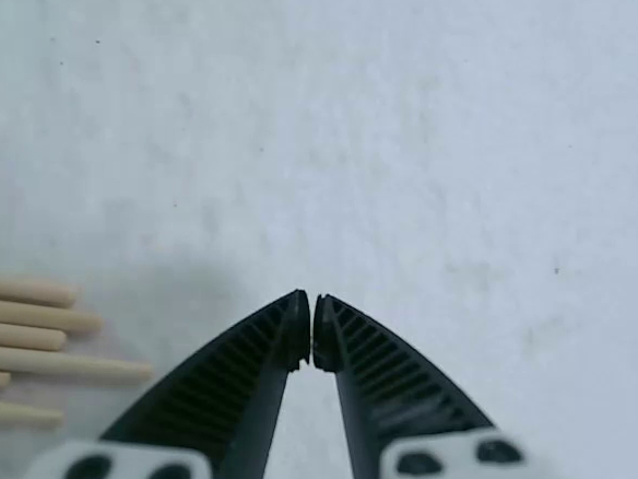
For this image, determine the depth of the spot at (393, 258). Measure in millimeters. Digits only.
173

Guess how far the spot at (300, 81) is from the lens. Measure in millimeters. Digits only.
176

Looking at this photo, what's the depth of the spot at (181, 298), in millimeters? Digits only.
150

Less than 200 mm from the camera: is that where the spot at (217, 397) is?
yes

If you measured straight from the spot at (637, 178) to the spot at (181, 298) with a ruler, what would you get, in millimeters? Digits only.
199

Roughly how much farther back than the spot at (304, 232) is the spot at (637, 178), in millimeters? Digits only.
50

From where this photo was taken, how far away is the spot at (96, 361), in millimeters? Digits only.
139

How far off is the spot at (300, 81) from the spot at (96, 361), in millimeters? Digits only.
111

